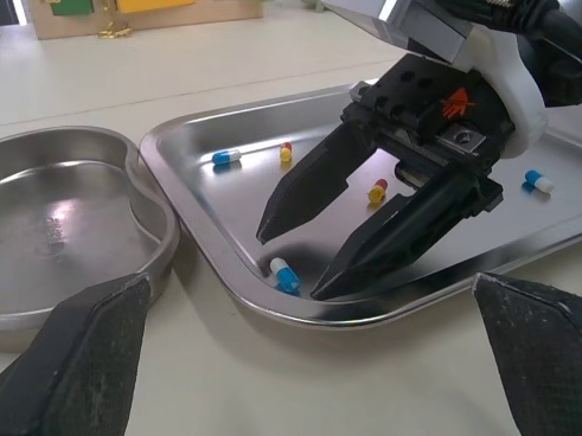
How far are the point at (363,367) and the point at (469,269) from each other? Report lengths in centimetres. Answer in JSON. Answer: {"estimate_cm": 6}
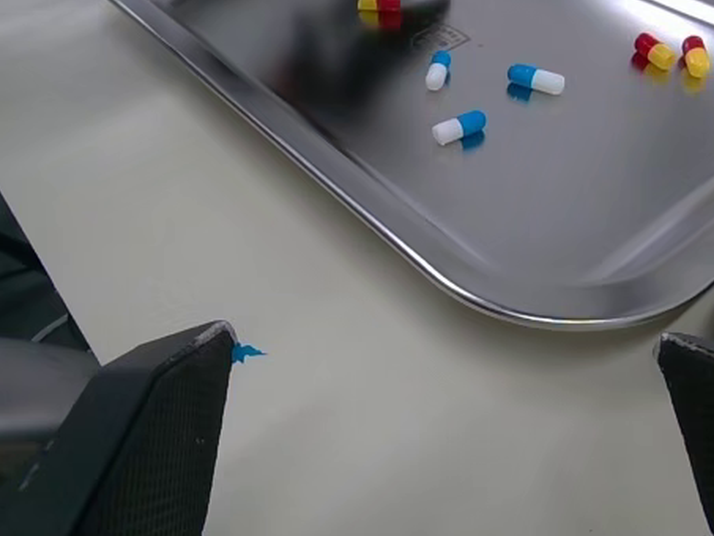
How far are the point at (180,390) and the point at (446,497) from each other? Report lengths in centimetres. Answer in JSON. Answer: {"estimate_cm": 8}
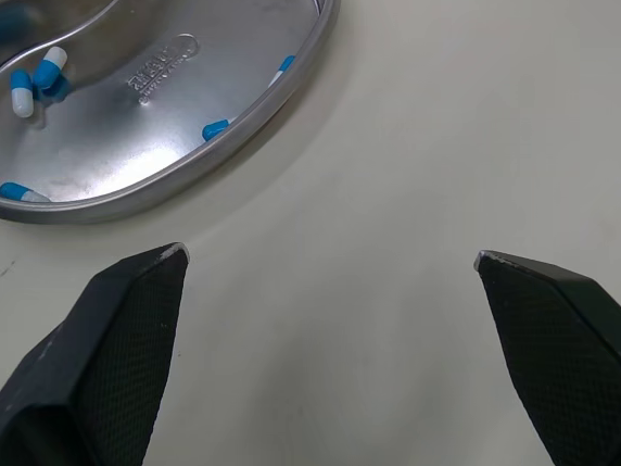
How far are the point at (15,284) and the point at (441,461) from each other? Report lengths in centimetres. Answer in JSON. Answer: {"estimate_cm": 15}
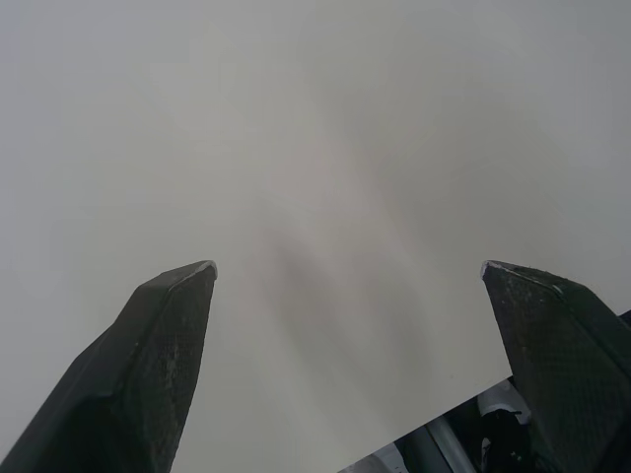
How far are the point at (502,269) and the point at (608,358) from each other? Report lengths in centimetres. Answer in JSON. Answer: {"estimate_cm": 3}
